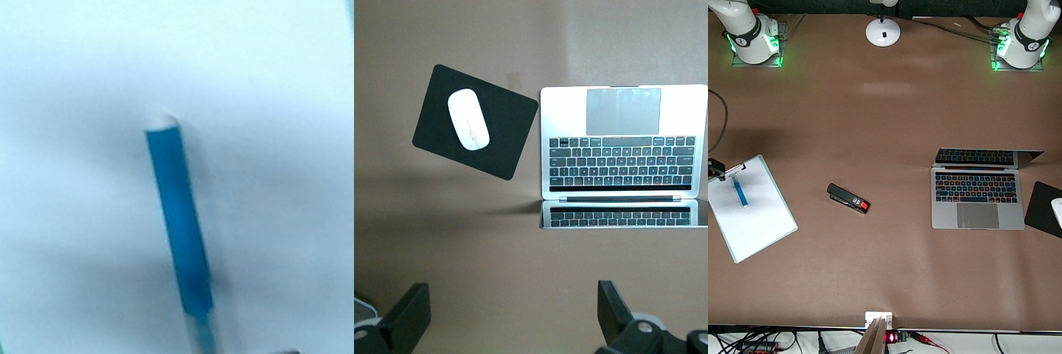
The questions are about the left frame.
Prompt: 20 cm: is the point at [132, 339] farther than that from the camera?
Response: Yes

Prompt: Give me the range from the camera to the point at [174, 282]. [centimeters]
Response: Depth: 33.3 cm.

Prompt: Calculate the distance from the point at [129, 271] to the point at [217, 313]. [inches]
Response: It's about 2.0 in.

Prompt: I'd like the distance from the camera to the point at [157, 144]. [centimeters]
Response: Maybe 30.8 cm.

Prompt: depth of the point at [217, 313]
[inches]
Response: Close to 13.2 in.

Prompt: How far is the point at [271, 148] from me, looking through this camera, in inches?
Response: Maybe 12.4 in.

